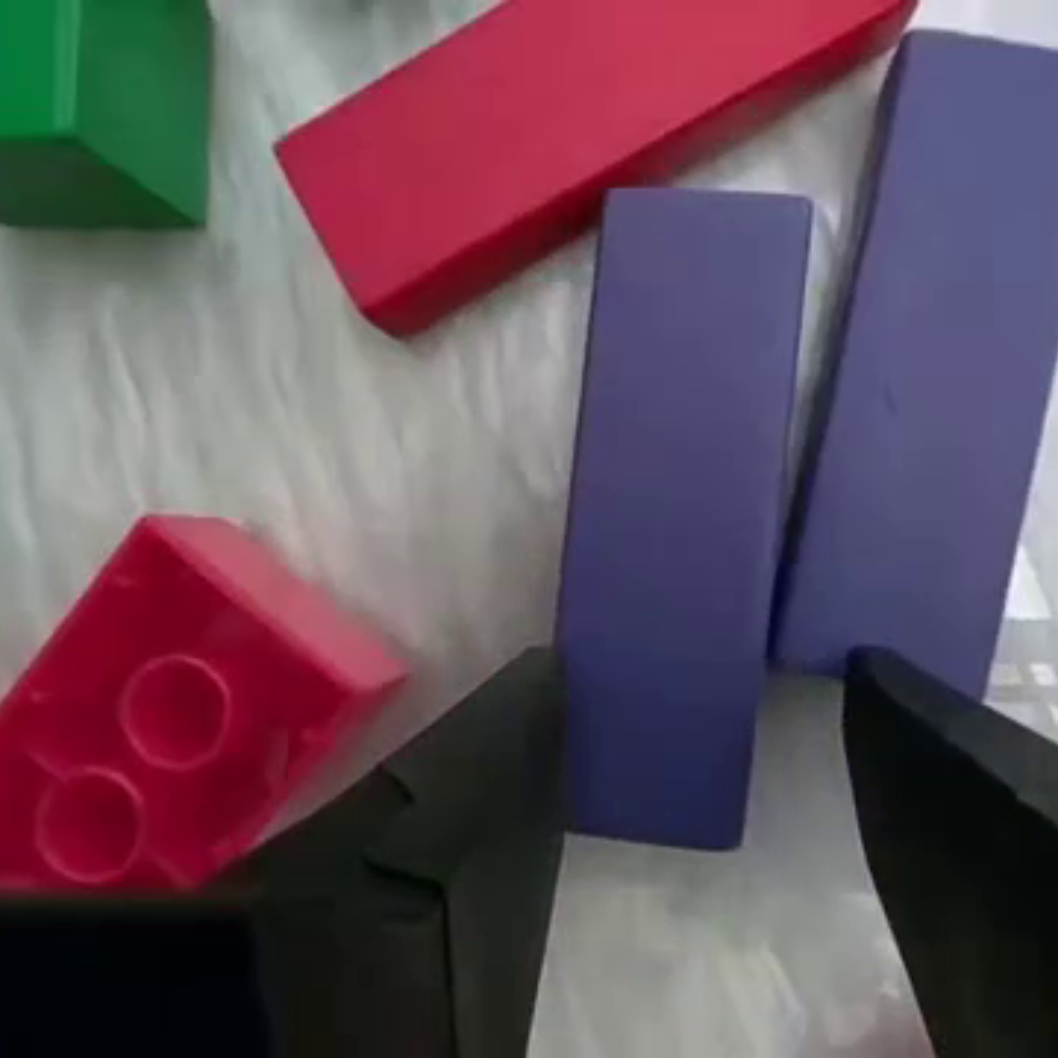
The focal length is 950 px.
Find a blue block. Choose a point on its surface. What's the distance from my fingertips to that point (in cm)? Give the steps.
Where the fingertips would meet: at (713, 691), depth ≈ 10.9 cm
Blue block: at (680, 471), depth ≈ 10.7 cm
Forward = object depth - fingertip depth = 10.7 - 10.9 = -0.2 cm
Right of the fingertips ≈ -0.4 cm
Down from the fingertips ≈ -2.5 cm
Distance = √(forward² + right² + down²) = √((-0.2)² + (-0.4)² + (-2.5)²) = 2.5 cm
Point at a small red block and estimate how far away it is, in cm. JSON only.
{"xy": [580, 92], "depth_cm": 11.0}
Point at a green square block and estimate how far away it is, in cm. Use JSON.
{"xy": [24, 104], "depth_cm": 9.8}
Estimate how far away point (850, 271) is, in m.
0.114
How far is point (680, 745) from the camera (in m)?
0.107
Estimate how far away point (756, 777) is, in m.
0.123
